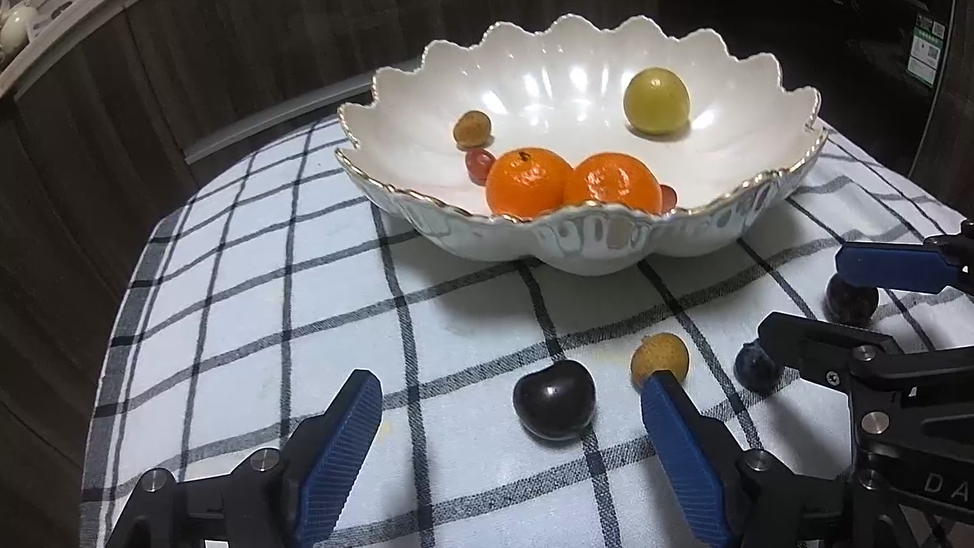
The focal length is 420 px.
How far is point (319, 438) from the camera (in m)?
0.076
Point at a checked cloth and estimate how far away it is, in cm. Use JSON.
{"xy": [276, 292], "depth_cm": 21.5}
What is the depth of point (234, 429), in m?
0.153
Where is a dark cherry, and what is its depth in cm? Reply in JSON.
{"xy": [554, 401], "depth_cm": 13.5}
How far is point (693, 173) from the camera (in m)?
0.241
